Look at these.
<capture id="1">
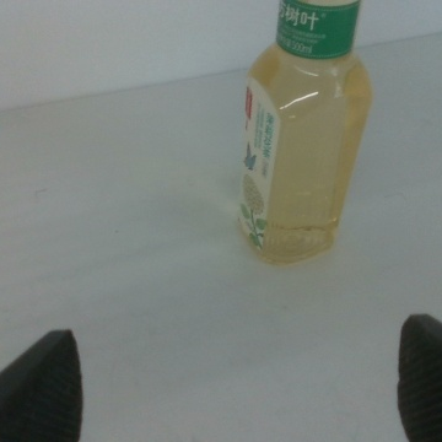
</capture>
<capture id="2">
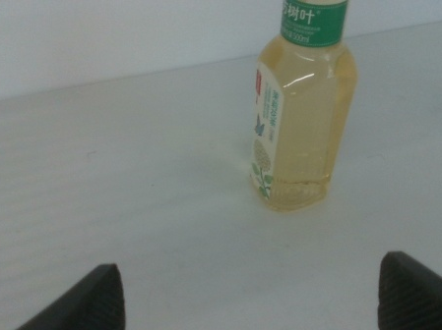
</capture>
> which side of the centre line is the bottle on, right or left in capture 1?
right
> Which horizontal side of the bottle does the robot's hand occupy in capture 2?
left
